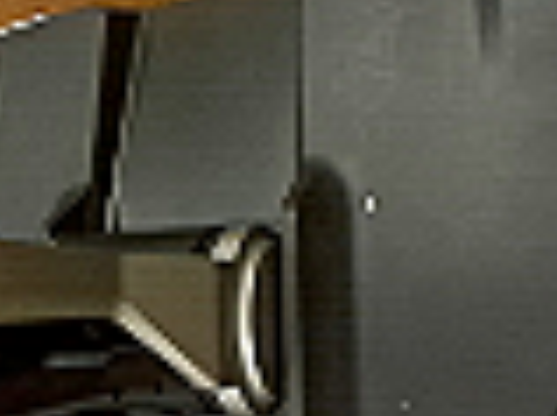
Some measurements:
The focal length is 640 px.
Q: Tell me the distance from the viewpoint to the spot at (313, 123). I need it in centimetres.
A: 46.9 cm
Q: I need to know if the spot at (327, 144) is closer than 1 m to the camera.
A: yes
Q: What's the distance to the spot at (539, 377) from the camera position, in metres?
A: 0.382 m
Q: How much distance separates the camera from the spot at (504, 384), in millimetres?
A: 386 mm
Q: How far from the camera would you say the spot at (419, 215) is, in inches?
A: 16.8 in
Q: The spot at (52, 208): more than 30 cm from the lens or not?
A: yes
